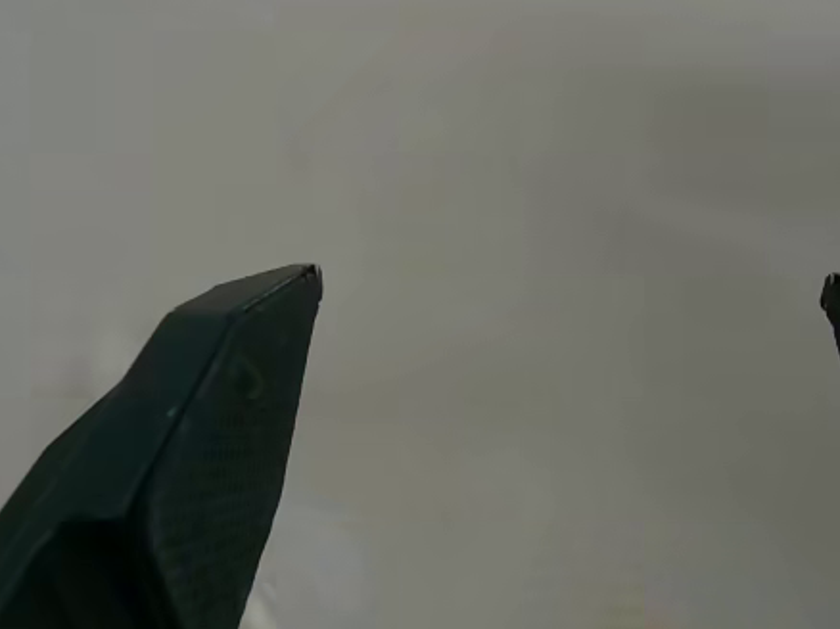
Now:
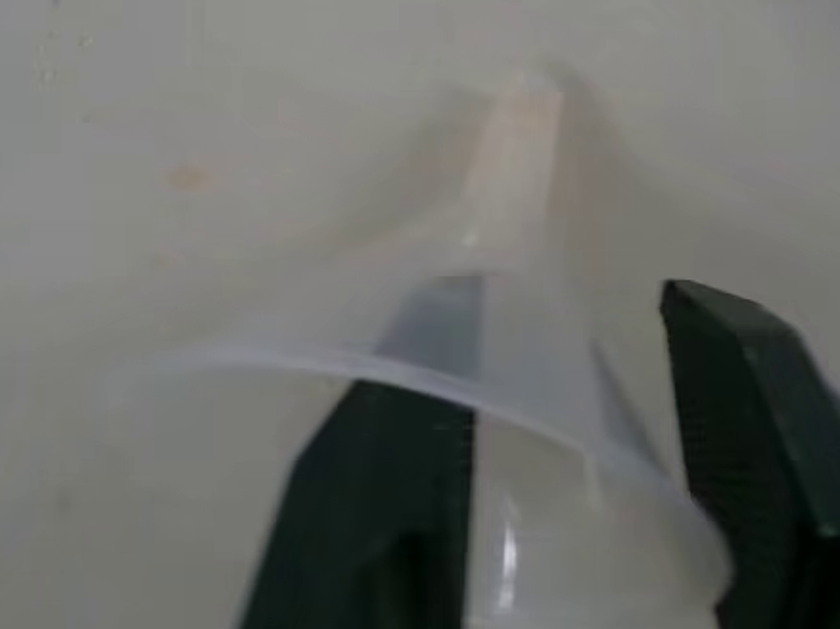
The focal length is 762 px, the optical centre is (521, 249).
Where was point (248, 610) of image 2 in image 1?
on the gripper
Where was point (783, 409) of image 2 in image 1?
on the gripper
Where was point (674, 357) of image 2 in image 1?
on the gripper
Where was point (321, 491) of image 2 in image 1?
on the gripper
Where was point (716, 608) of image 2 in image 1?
on the gripper
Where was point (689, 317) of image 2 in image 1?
on the gripper
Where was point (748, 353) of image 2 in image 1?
on the gripper
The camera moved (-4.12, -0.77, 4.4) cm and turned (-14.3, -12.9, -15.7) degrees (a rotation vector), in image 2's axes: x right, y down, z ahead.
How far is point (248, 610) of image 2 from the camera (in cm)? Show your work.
Same point in image 1: it moves with the camera, so can't triangulate
Depth by eye ~ 5.8 cm
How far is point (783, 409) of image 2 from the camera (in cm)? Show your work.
Same point in image 1: it moves with the camera, so can't triangulate
Depth by eye ~ 6.6 cm
